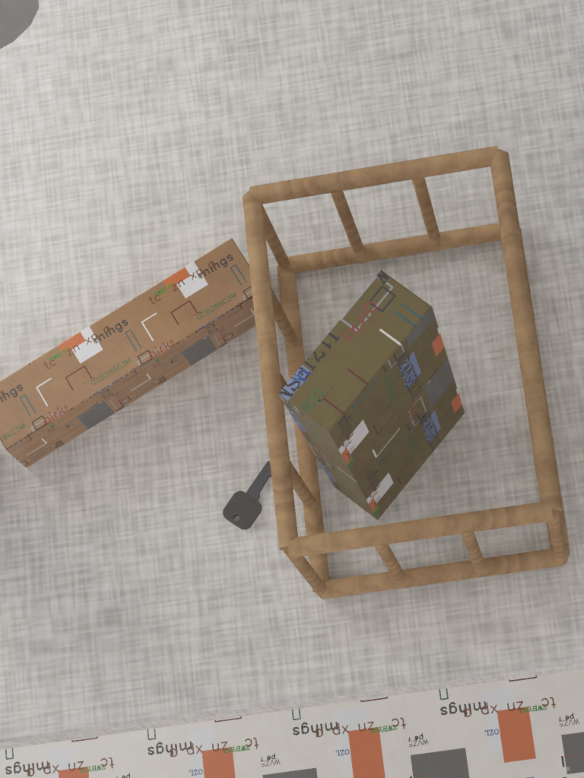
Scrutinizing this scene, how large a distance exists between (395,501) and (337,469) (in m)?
0.090

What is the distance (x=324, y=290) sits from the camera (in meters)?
1.319

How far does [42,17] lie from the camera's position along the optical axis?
1414 millimetres

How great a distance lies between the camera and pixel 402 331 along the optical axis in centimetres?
108.5

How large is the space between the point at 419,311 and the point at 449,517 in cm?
12.1

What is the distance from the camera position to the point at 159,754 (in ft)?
7.084

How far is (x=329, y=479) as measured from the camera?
1.259 metres

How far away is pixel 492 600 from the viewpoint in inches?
48.86

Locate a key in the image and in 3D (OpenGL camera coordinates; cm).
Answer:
[247,501], at (-2.8, -7.1, -128.2)

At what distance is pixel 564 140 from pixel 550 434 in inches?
10.60

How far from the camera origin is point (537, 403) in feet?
3.725

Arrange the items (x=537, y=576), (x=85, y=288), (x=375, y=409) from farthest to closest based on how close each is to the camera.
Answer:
1. (x=85, y=288)
2. (x=537, y=576)
3. (x=375, y=409)

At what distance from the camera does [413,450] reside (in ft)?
4.048

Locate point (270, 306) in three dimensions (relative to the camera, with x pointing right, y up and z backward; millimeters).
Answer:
(-13, 48, -1182)

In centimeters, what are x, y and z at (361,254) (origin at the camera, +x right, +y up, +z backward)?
(4.5, 8.6, -130.6)

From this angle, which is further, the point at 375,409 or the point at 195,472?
the point at 195,472

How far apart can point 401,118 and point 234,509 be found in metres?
0.286

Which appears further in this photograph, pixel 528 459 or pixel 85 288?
pixel 85 288
